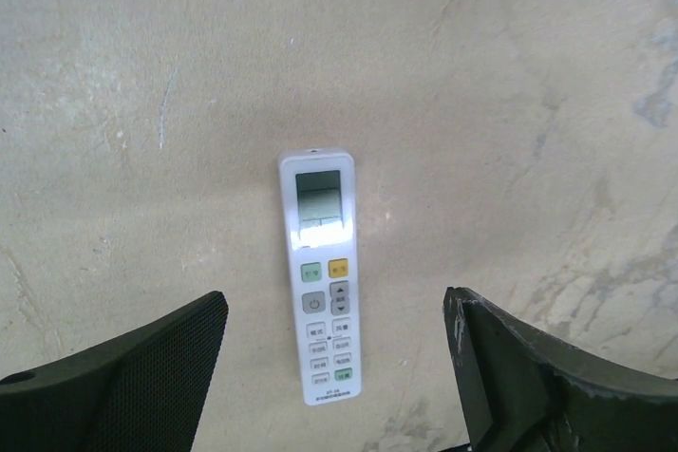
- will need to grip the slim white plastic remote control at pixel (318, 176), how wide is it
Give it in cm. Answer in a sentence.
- The slim white plastic remote control at pixel (318, 176) has a width of 3.5 cm.
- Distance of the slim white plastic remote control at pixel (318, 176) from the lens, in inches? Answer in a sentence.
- Seen from the camera, the slim white plastic remote control at pixel (318, 176) lies at a depth of 7.6 in.
